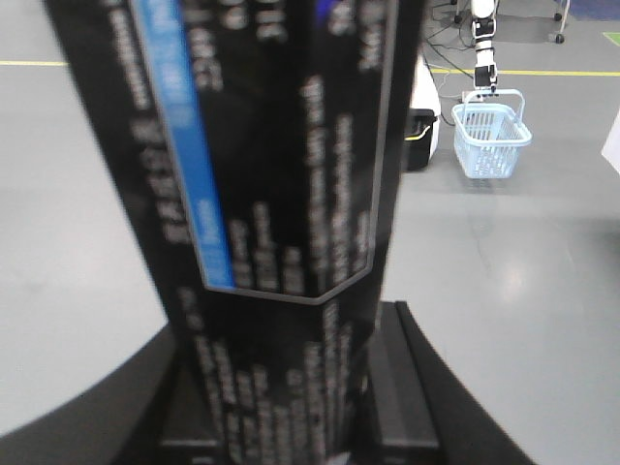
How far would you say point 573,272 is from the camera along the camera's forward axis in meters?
1.554

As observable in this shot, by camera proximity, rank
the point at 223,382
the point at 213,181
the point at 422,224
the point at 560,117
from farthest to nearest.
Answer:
the point at 560,117 > the point at 422,224 > the point at 223,382 > the point at 213,181

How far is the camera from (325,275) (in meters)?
0.064

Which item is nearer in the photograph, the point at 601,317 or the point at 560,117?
the point at 601,317

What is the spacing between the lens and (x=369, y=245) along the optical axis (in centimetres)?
6.6

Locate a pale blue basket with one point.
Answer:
(490,140)

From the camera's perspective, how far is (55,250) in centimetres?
163.6

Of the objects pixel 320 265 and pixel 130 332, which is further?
pixel 130 332

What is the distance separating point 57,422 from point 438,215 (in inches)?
71.46

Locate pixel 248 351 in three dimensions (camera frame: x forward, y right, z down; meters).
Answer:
(0.071, -0.008, 0.021)

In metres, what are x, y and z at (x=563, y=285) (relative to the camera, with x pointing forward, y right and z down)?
(1.511, 0.818, 0.226)

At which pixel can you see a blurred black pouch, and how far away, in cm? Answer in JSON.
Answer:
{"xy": [270, 193], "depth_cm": 5.6}

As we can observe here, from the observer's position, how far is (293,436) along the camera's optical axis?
0.275 ft

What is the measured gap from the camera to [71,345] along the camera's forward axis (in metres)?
1.324

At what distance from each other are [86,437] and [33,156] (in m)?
2.396

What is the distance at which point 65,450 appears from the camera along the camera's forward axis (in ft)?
0.204

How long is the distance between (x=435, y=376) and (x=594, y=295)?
1648 millimetres

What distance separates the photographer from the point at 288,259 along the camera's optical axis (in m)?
0.062

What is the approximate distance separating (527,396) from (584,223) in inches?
32.75
